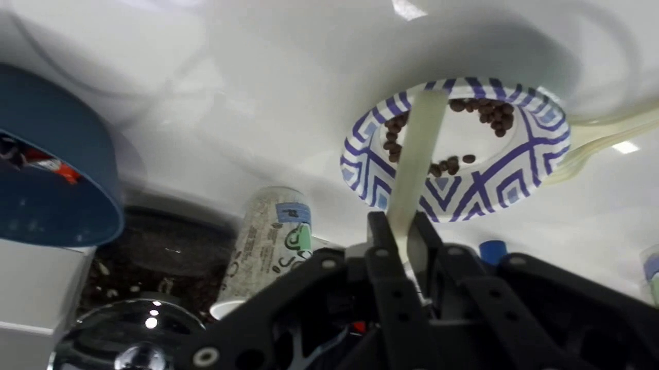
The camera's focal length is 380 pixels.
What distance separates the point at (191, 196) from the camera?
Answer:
375 mm
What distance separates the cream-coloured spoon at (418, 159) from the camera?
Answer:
162 mm
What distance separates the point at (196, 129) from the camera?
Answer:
293 mm
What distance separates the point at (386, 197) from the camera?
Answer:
309 mm
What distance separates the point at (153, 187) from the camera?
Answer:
364 mm
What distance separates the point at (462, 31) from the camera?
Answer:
215 mm
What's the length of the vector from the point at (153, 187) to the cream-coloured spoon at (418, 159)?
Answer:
291 mm
